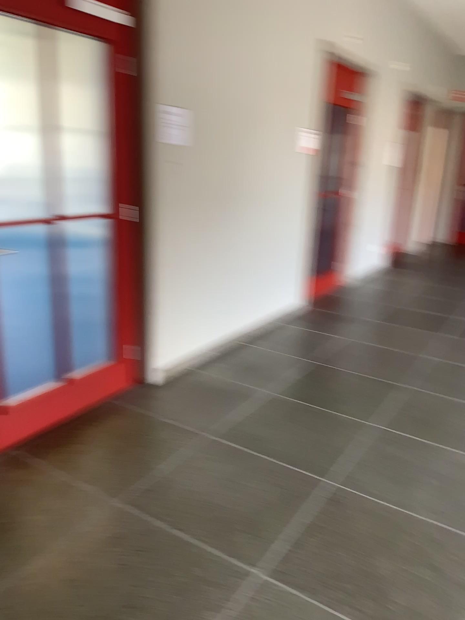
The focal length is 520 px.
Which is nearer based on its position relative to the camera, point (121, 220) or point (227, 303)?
point (121, 220)

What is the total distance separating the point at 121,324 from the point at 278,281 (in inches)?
84.0

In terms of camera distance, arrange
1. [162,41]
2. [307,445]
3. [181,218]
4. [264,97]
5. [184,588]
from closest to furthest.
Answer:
1. [184,588]
2. [307,445]
3. [162,41]
4. [181,218]
5. [264,97]

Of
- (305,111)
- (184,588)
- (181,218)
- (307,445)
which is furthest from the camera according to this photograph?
(305,111)

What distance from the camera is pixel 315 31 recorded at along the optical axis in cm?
465

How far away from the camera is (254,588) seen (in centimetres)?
179

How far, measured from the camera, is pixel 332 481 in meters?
2.42

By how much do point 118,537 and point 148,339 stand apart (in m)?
1.52

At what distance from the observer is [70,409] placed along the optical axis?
9.41ft

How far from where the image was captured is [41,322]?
2.64 metres

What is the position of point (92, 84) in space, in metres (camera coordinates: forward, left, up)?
(2.65, 0.73, 1.15)

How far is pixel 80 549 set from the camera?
1.93m

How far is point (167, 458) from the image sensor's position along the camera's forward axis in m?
2.55

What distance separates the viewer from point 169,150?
3.19 metres

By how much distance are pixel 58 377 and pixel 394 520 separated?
5.94ft

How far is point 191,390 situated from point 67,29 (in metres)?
2.10

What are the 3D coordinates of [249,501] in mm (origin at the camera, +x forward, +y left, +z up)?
(2254, -70, -841)

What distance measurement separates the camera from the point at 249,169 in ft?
13.4

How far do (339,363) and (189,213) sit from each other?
157cm

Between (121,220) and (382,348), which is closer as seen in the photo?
(121,220)

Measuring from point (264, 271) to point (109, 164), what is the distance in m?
2.06

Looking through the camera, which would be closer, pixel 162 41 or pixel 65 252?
pixel 65 252

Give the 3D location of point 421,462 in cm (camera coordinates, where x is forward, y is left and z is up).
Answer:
(260, -94, -77)
